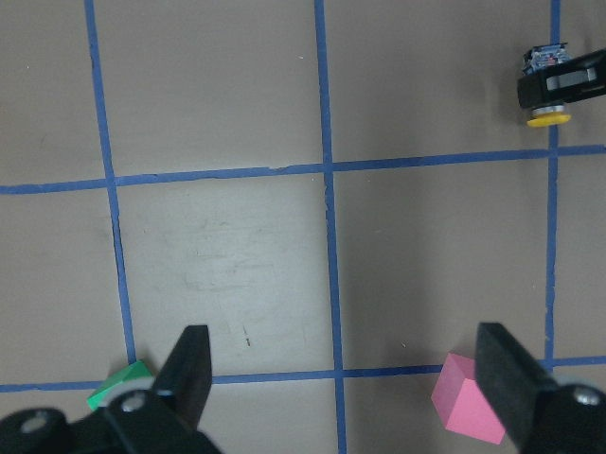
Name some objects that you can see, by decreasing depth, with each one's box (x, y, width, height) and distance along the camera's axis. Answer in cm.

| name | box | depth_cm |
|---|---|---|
| green block | [87, 360, 65, 50] | 50.2 |
| pink block | [432, 354, 74, 91] | 45.1 |

